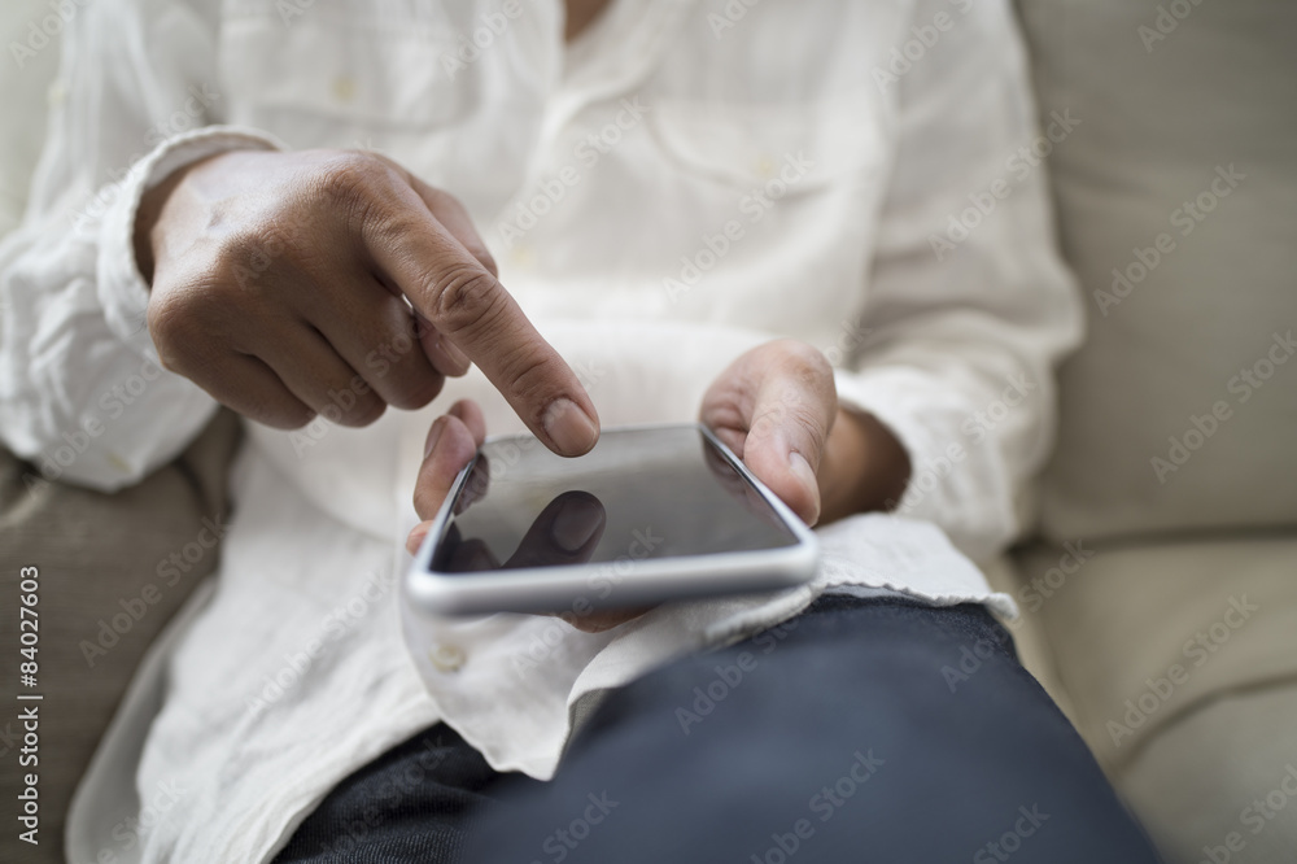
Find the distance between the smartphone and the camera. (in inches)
6.2
